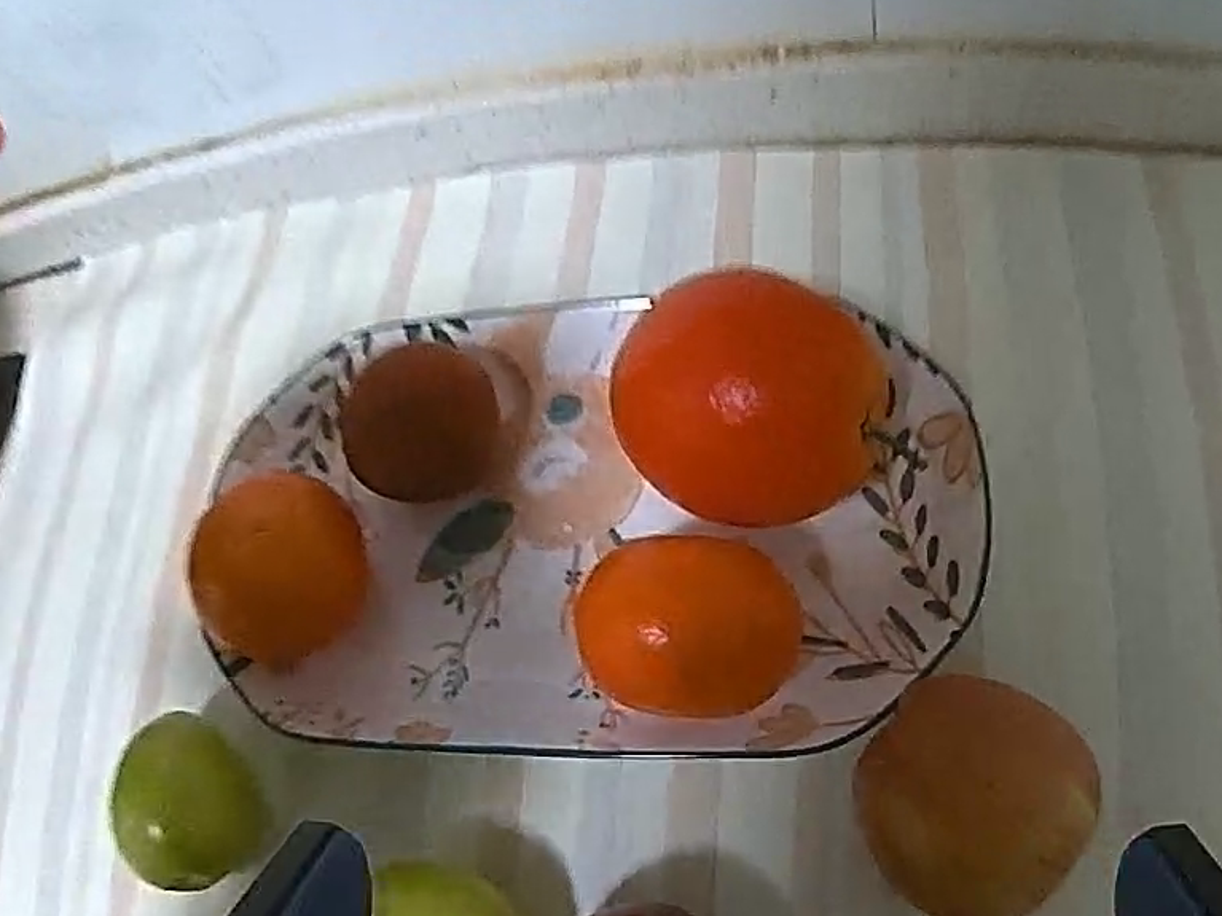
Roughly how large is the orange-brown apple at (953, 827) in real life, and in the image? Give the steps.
Physical size ~ 6.2 cm
Endpoints: (901, 896), (1047, 705)
Apparent size = sqrt((1047 - 901)**2 + (896 - 705)**2) = 240 px
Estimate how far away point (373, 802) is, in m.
0.310
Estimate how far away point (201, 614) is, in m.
0.288
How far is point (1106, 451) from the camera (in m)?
0.321
